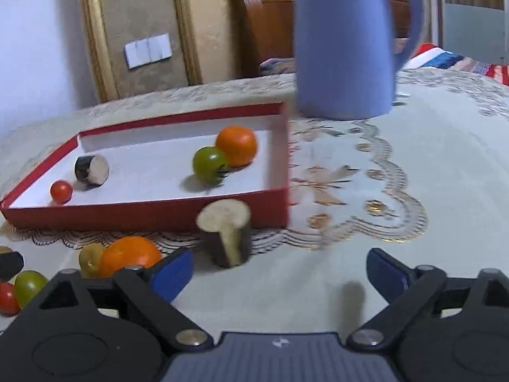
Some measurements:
If the green tomato at [210, 168] tows the blue kettle behind it, which way is the pair heading in the image, right or left?
=> left
If someone meant to list the small red tomato at [61, 188] and the green tomato at [210, 168] from right to left but mistakenly went left to right, which would they name first, the green tomato at [210, 168] or the small red tomato at [61, 188]?
=> the small red tomato
Would cropping away the left half of the photo leave the blue kettle in it?
=> yes
Is the claim 'the red tray at [150, 190] is not on the left side of the photo' correct?
=> no
If a horizontal line sweeps down the photo from its top edge, which would it touch first, the blue kettle or the green tomato at [210, 168]?
=> the blue kettle
If a lid made to fit the green tomato at [210, 168] were put over the blue kettle, would it be too small?
=> yes
